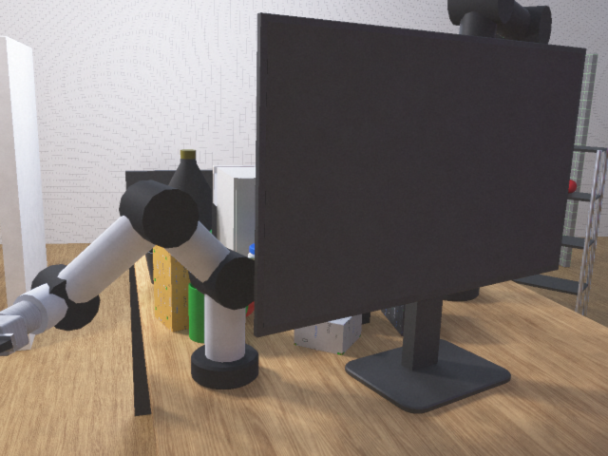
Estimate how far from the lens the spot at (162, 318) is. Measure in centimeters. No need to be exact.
110
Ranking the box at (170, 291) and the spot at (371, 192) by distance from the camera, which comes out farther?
box at (170, 291)
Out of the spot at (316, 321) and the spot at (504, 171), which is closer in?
spot at (316, 321)
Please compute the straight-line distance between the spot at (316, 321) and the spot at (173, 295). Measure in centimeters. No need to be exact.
37
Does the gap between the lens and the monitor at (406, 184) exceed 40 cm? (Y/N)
Y
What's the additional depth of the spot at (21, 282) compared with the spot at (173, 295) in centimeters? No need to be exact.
130
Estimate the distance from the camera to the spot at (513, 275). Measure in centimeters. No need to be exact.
100
